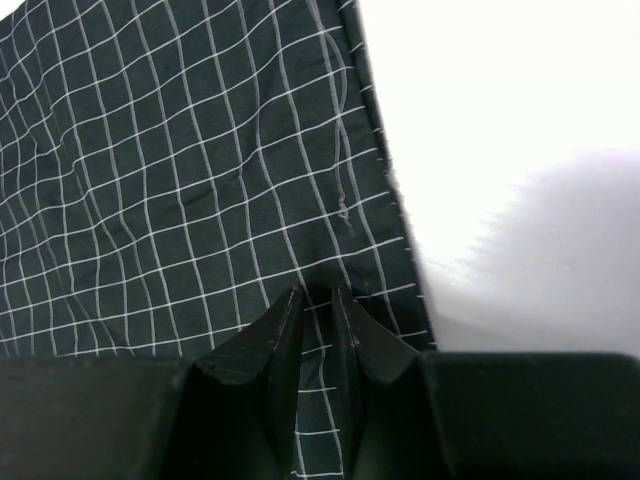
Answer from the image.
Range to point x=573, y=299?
12.0 cm
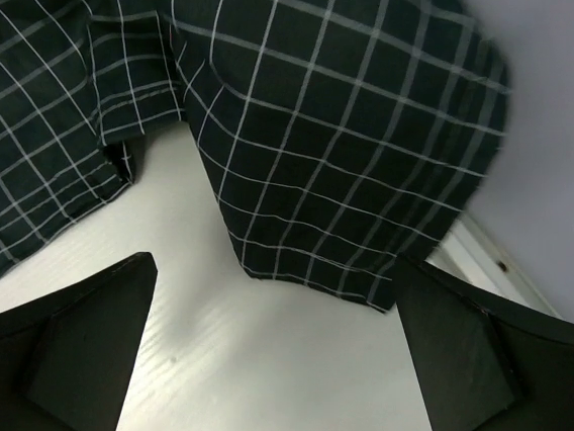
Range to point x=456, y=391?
9.9 cm
